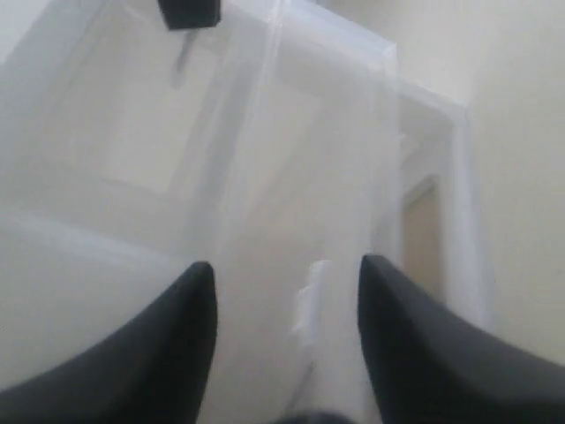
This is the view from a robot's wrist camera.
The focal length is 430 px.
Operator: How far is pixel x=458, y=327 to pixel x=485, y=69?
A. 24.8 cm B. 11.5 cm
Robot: A
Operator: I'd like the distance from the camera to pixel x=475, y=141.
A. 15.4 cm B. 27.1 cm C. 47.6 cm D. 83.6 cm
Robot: B
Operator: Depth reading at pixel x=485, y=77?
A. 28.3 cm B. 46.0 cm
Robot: A
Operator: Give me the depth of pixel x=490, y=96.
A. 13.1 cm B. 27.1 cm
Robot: B
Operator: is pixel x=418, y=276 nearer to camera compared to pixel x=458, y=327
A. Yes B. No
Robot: B
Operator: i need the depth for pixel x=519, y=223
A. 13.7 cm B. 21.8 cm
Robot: B
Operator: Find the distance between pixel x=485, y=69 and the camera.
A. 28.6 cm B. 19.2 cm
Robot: A
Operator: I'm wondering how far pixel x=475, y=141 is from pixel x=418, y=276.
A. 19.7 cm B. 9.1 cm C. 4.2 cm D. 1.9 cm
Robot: B
